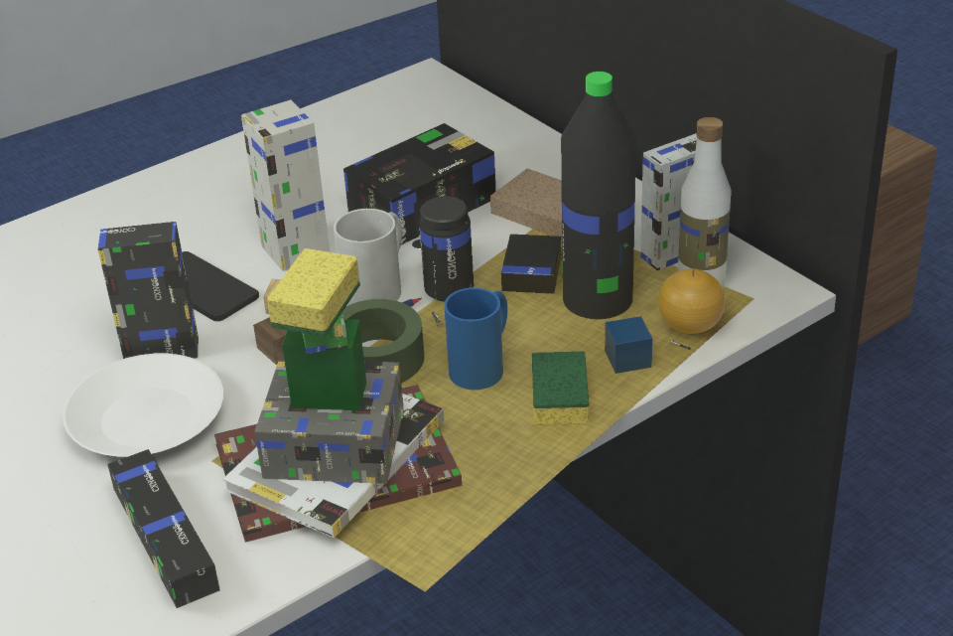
Say which is nearer to the lens: the surface at 549,194 or the cube at 628,344.
(A) the cube at 628,344 (B) the surface at 549,194
Answer:
A
Hey, which is nearer the camera, the box at 531,263 or the surface at 436,572?
(A) the surface at 436,572 (B) the box at 531,263
Answer:
A
Compute the depth of the surface at 165,358 in camera coordinates.
(A) 0.45 m (B) 0.22 m (C) 0.90 m (D) 1.82 m
Answer:
D
